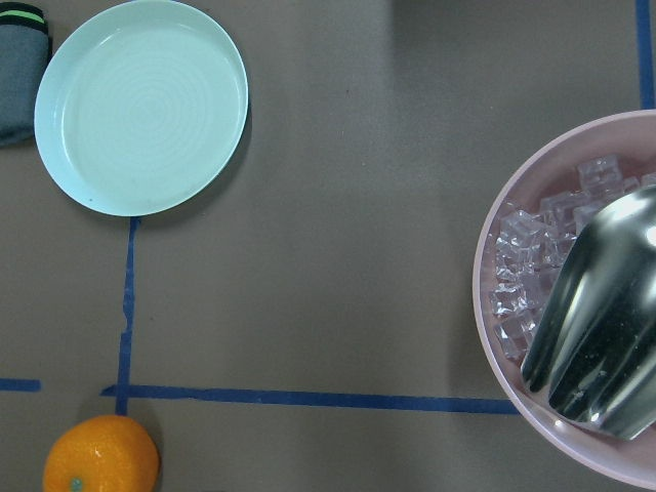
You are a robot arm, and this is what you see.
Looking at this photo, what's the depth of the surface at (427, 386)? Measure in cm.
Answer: Approx. 35.1 centimetres.
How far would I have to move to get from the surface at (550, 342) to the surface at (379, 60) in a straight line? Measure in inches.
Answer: Approx. 9.9 inches.
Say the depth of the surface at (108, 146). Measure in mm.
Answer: Approx. 406 millimetres.
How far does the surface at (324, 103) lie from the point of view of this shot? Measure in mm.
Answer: Approx. 389 millimetres.
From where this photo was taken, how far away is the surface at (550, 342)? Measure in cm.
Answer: Approx. 27.4 centimetres.
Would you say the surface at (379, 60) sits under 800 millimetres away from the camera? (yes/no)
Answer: Yes.
